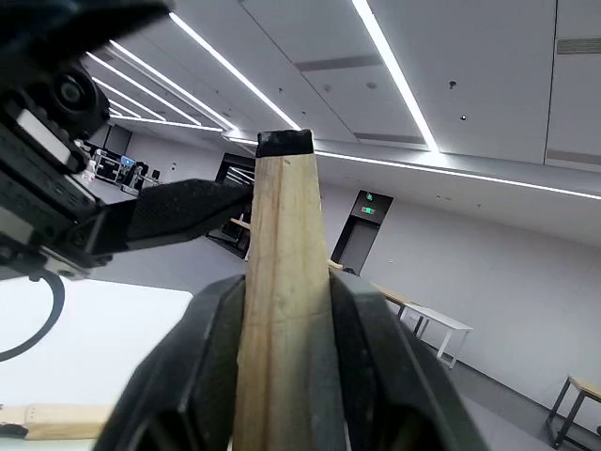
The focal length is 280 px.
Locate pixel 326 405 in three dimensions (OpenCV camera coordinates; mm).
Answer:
(7, 42, 74)

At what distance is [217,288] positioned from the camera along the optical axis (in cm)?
8.4

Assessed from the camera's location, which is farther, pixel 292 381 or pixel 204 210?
pixel 204 210

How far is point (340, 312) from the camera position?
8.3cm

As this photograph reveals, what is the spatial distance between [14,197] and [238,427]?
0.421ft

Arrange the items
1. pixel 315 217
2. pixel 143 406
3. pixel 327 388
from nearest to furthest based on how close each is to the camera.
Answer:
pixel 143 406
pixel 327 388
pixel 315 217

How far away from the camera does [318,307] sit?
0.09 meters

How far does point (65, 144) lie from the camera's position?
0.440ft

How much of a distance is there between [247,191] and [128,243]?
5.8 cm

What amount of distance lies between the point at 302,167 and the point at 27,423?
0.38m

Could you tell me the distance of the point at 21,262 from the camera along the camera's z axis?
124mm

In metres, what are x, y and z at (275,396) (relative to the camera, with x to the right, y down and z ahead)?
(-0.006, 0.040, 0.075)

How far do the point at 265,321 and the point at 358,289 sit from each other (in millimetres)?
29

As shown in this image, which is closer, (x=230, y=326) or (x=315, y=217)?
(x=230, y=326)

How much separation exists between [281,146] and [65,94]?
0.342ft

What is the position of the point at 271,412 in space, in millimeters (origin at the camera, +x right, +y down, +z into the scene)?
(-7, 44, 74)

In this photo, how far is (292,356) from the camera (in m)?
0.08

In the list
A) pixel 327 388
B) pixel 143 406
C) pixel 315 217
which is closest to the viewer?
pixel 143 406

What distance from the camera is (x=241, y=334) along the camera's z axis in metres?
0.08

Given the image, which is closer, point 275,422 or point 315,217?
point 275,422

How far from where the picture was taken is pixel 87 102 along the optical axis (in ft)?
0.46

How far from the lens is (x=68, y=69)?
0.12m
